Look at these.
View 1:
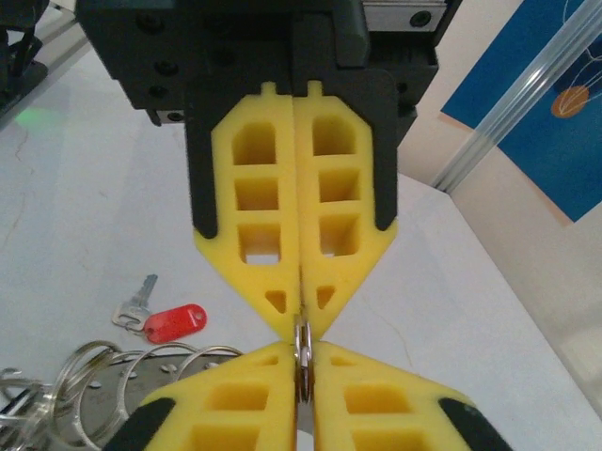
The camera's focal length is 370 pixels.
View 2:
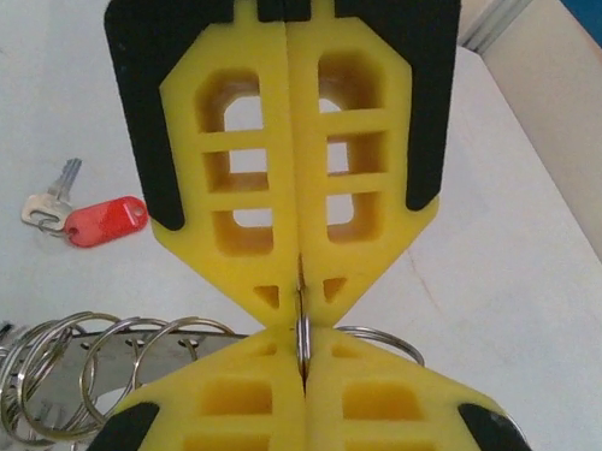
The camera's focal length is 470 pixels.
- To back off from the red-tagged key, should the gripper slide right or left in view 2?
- right
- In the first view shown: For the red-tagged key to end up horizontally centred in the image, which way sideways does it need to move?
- right
